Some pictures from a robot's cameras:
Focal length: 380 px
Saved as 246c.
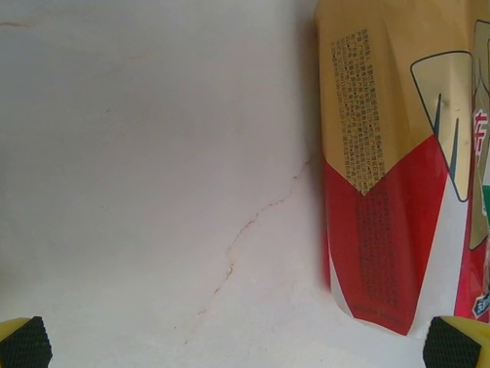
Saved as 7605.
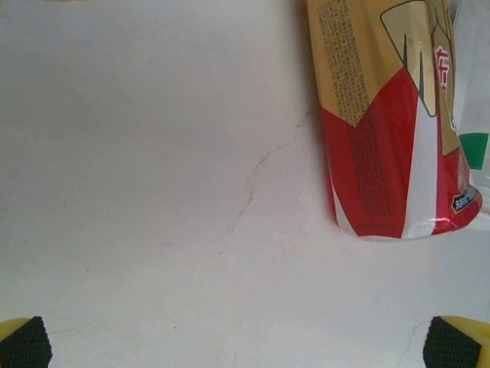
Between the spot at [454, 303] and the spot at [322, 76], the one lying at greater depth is the spot at [454, 303].
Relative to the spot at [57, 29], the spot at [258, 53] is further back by 6 cm.
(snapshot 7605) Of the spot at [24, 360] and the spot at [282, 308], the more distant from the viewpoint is the spot at [282, 308].
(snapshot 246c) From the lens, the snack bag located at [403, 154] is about 14 cm away.
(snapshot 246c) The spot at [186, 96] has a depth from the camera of 14 cm.
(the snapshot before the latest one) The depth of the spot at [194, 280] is 14 cm.
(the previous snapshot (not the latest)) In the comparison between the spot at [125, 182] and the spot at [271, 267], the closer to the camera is the spot at [125, 182].
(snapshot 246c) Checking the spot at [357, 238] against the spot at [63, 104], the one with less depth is the spot at [63, 104].
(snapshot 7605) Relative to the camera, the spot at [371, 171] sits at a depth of 19 cm.
